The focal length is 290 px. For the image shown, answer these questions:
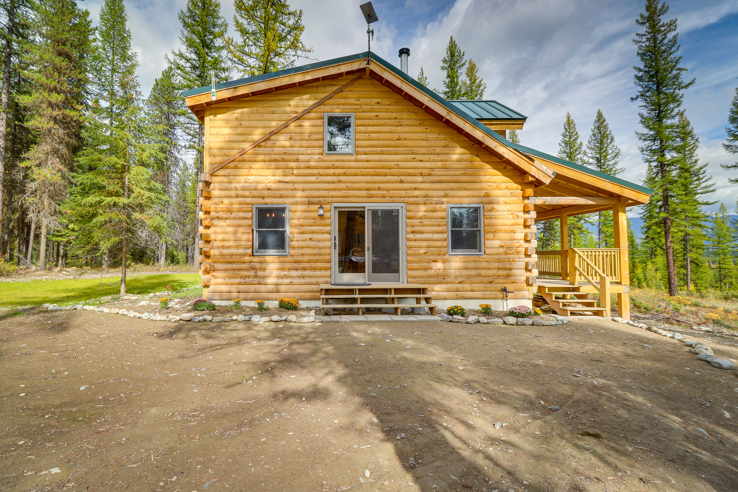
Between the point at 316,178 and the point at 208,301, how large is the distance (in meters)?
4.37

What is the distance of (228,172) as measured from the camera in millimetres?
8000

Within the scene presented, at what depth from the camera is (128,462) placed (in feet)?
7.35

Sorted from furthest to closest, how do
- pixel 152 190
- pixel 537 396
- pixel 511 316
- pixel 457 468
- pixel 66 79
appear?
pixel 66 79, pixel 152 190, pixel 511 316, pixel 537 396, pixel 457 468

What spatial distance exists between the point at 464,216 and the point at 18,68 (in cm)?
2272

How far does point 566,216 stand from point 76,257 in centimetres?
2594

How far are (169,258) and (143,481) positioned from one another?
33661 millimetres

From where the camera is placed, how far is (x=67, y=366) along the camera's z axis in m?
4.20

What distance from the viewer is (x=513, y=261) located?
8.29 metres

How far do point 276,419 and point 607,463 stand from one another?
2888 millimetres

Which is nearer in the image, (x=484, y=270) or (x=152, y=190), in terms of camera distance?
(x=484, y=270)

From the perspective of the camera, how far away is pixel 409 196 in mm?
8305

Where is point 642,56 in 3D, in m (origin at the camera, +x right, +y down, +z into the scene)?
(16.56, -11.48, 17.61)

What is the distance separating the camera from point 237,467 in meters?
2.18

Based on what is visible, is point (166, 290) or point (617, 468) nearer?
point (617, 468)

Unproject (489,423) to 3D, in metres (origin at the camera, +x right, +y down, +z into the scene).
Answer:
(1.18, 1.75, 2.86)

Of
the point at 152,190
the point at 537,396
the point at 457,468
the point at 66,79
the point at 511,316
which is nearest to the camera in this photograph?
the point at 457,468

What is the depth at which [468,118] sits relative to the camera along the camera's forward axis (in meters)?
7.85

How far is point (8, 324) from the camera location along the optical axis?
6.27m

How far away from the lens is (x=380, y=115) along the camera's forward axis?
8.39m

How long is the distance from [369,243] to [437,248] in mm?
1942

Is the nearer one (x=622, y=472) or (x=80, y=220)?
(x=622, y=472)

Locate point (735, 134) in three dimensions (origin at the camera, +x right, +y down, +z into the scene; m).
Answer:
(21.95, -6.68, 17.41)
